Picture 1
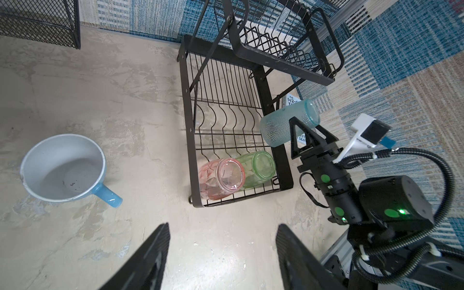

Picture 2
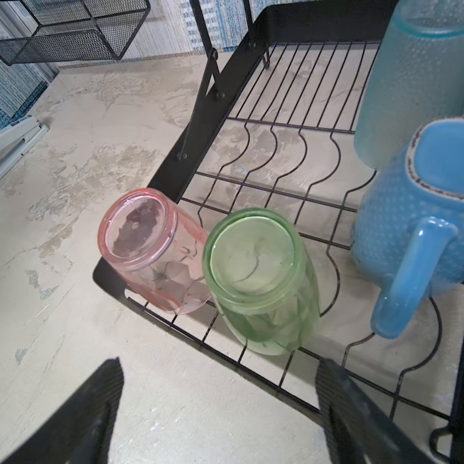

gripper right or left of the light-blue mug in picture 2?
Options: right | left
left
